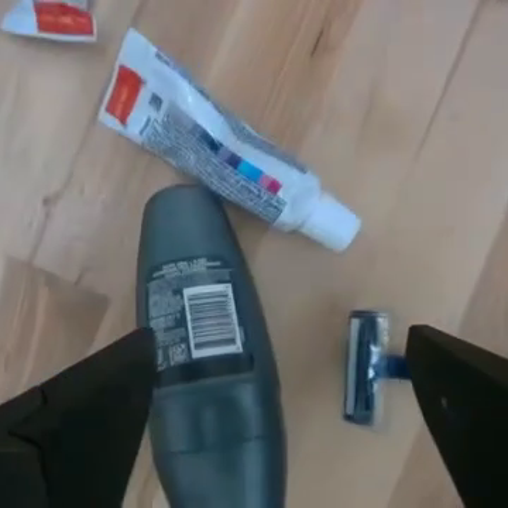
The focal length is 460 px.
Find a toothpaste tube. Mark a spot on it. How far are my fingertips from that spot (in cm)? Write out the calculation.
Where the fingertips would meet: at (288, 338), depth: about 11.0 cm
Toothpaste tube: at (160, 107), depth: about 15.2 cm
Ahead = object depth - fingertip depth = 15.2 - 11.0 = 4.2 cm
Right of the fingertips: about -3.9 cm
Down from the fingertips: about -6.9 cm
Straight-line distance = sqrt(ahead^2 + right^2 + down^2) = sqrt(4.2^2 + (-3.9)^2 + (-6.9)^2) = 9.0 cm
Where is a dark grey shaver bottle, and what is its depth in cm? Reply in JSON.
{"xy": [216, 418], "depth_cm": 13.2}
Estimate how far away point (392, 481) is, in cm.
17.6
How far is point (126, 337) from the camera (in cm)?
9.7
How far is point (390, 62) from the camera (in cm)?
17.6
